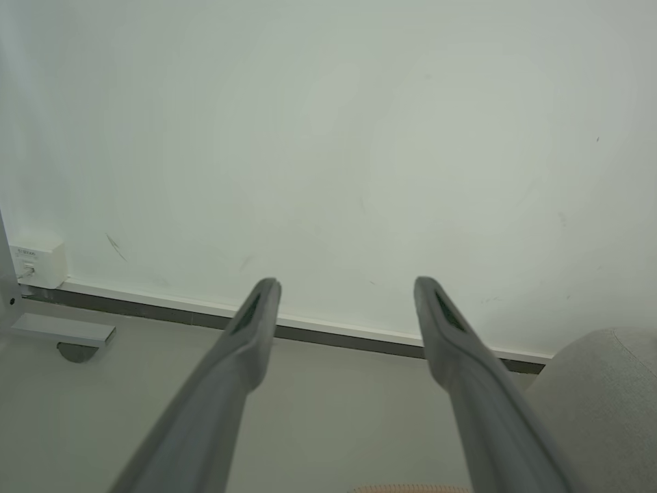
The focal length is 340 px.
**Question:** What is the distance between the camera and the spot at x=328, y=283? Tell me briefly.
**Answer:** About 74.1 centimeters from the camera.

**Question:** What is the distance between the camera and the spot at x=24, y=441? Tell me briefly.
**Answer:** About 48.7 centimeters from the camera.

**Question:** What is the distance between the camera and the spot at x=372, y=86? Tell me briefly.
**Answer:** About 56.8 centimeters from the camera.

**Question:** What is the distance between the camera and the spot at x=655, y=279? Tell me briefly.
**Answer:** About 75.3 centimeters from the camera.

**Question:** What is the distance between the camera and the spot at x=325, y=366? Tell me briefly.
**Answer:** About 76.0 centimeters from the camera.

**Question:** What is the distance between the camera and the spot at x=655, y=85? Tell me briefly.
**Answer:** About 56.5 centimeters from the camera.

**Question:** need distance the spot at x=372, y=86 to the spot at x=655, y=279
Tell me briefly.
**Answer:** I'd say 81.9 centimeters.

